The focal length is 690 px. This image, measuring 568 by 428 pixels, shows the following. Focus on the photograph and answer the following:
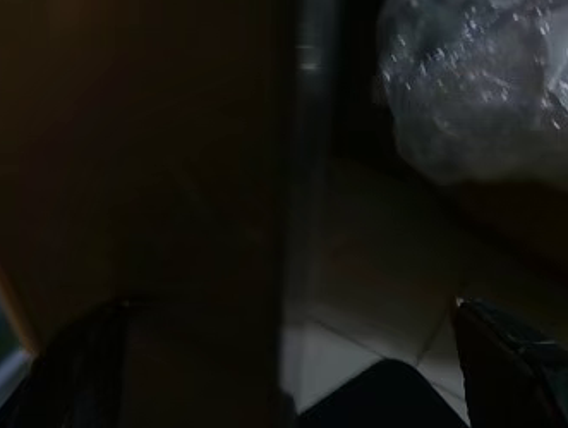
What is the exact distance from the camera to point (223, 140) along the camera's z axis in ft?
0.29

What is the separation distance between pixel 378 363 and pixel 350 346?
53 mm

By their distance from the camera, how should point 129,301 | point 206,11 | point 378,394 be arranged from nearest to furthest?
point 206,11 < point 129,301 < point 378,394

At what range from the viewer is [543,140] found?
71.9 centimetres

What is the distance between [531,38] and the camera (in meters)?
0.69

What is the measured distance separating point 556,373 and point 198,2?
60 millimetres

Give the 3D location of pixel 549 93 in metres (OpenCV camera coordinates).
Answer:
(0.258, -0.116, 0.688)

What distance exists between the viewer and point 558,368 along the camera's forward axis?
0.08 metres

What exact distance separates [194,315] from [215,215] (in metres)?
0.02

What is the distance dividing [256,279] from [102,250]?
24 mm

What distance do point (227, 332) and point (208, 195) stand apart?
27 millimetres

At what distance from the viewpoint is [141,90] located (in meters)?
0.09

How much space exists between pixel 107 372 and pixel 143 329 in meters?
0.02

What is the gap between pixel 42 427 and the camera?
0.07 meters

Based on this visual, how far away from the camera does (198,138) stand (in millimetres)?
88

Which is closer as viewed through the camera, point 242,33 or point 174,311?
point 242,33

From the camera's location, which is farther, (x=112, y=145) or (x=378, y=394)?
(x=378, y=394)

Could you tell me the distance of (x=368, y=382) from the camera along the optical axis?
0.83 m

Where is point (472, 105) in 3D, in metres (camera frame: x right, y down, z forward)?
(0.191, -0.109, 0.715)

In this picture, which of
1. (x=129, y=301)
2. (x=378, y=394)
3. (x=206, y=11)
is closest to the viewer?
(x=206, y=11)

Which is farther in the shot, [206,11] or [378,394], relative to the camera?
[378,394]

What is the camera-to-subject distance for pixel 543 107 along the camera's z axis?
694mm

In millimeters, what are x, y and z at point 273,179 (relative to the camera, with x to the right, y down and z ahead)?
(-1, -4, 91)
